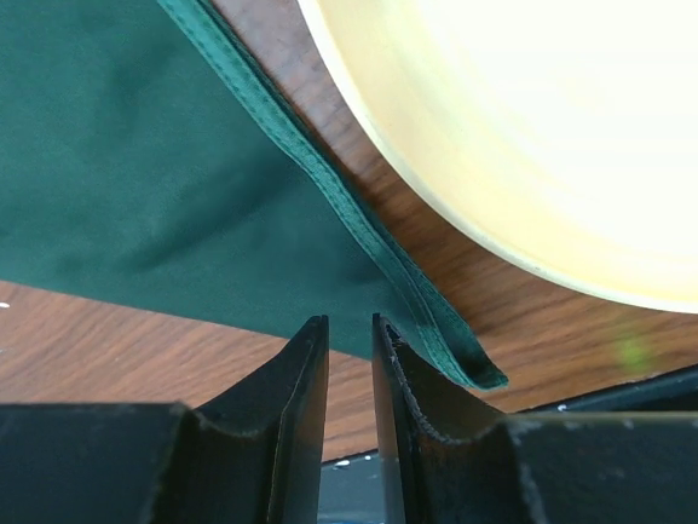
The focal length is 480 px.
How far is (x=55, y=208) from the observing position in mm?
164

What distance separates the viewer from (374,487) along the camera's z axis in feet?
0.83

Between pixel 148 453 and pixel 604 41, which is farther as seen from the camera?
pixel 604 41

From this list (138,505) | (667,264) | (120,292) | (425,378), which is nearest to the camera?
(138,505)

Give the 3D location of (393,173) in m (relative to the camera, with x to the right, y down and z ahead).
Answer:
(0.013, -0.025, 0.136)

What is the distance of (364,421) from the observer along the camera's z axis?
221 mm

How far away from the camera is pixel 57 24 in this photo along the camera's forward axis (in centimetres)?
12.3

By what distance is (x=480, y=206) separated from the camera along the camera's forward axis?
109mm

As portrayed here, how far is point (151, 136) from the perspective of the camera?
0.14 m

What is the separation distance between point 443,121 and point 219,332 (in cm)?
12.8

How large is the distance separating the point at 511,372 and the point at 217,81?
0.15 metres

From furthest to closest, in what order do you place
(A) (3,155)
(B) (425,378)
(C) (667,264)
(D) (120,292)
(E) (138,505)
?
(D) (120,292) > (A) (3,155) > (C) (667,264) > (B) (425,378) > (E) (138,505)

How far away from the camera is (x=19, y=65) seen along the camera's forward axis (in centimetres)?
13.2

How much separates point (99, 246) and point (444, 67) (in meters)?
0.13

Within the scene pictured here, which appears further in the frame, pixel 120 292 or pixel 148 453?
pixel 120 292

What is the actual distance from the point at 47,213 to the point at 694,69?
0.19 m

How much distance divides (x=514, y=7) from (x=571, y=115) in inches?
1.17

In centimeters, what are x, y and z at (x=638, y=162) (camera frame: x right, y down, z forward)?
(7.3, -2.5, 11.8)

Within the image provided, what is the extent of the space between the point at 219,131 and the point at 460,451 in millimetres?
119

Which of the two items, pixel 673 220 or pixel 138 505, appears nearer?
pixel 138 505

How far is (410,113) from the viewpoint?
10.3cm

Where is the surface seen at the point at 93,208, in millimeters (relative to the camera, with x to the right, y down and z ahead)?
(-87, -18, 161)

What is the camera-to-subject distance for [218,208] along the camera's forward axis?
15.3 cm
